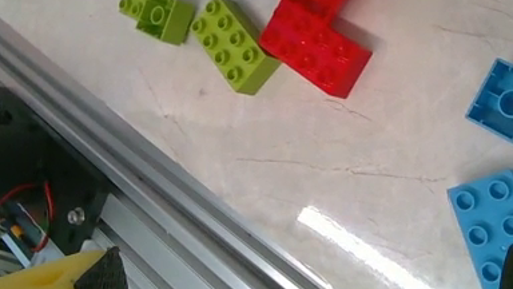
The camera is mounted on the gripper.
### Keeping the camera still, which direction would the green brick at (x=166, y=15) have to move to be centred left-to-right in the image? Answer left or right.
right

### If the gripper fingers can only open to 70 mm, is the lime green lego at (x=222, y=28) narrow enough to fit between them?
Yep.

